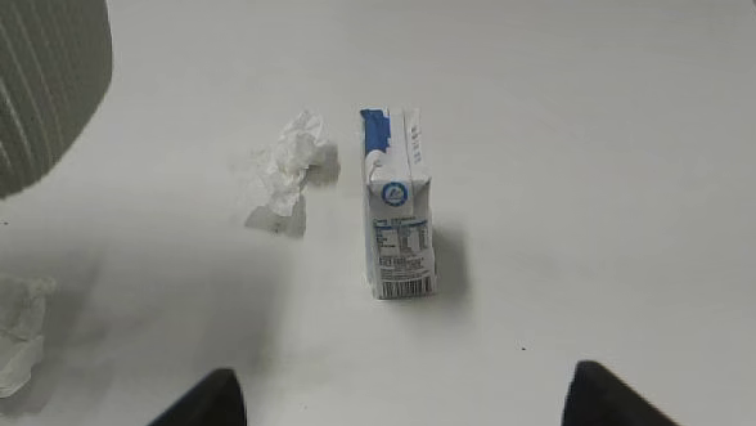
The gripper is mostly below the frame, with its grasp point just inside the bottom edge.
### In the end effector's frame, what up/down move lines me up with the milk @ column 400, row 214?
The gripper should go 26 mm down.

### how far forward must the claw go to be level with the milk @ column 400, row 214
207 mm from the fingertips.

